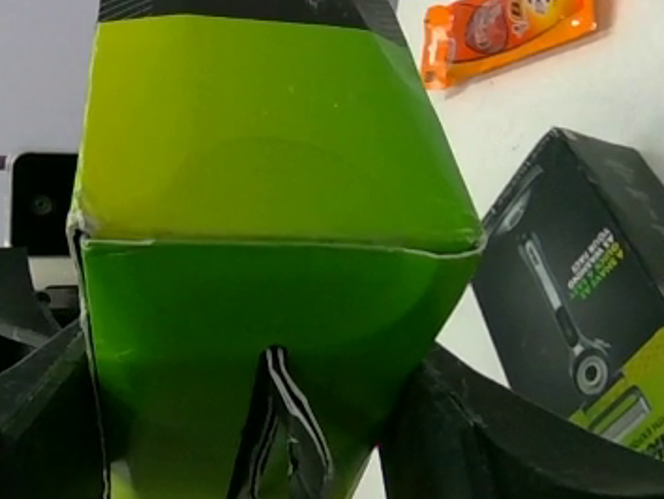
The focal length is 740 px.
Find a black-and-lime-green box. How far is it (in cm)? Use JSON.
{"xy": [272, 197], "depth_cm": 8.6}
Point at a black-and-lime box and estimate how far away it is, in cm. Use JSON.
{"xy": [597, 263], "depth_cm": 32.7}
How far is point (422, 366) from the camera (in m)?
0.107
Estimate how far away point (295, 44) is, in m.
0.107
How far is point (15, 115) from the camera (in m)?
0.675
